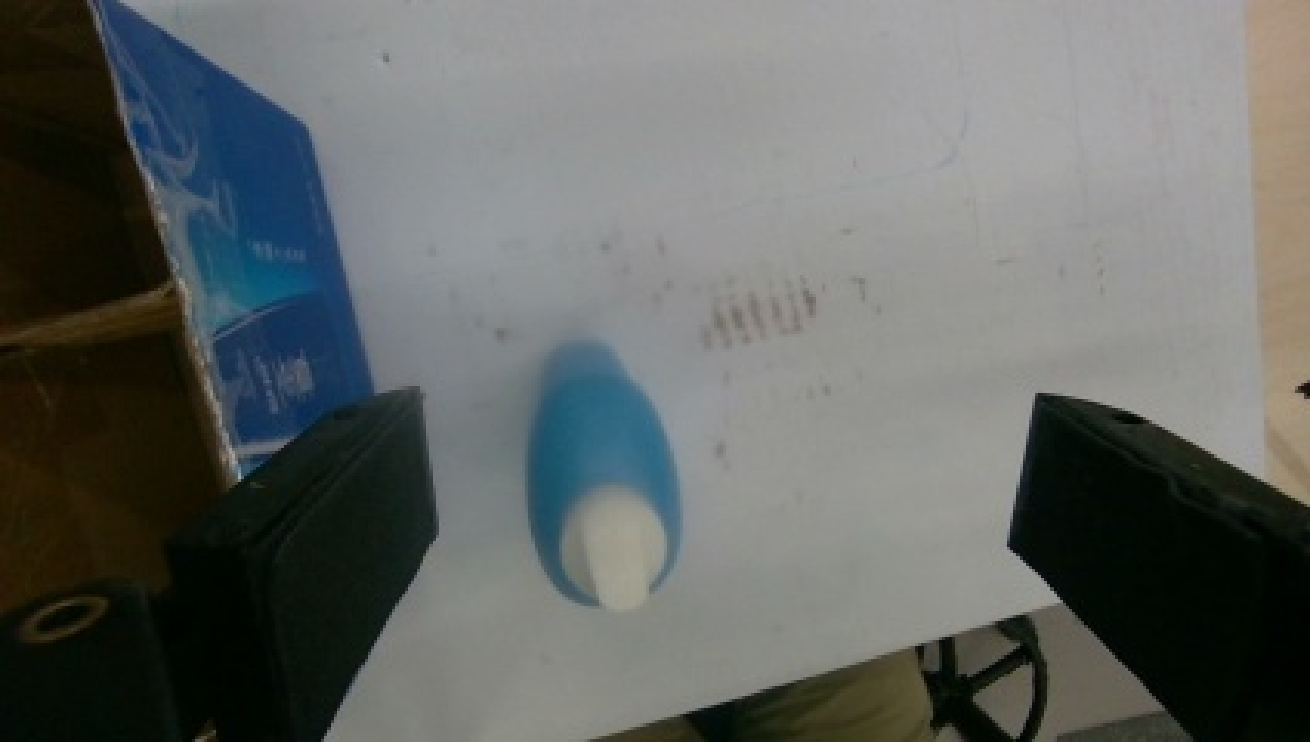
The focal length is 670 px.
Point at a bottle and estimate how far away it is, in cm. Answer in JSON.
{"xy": [604, 477], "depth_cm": 22.3}
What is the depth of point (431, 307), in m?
0.370
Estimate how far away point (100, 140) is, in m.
0.312
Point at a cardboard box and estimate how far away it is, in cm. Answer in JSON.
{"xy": [180, 425], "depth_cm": 34.0}
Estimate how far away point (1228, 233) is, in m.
0.440
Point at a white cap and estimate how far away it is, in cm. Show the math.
Position in the image: (616, 542)
Edges: (589, 592), (640, 497)
Apparent size = √((640 - 589)² + (592 - 497)²) = 108 px
Physical size ≈ 3.2 cm
Depth = focal length · physical size / apparent size = 670 · 3.2 / 108 = 19.9 cm
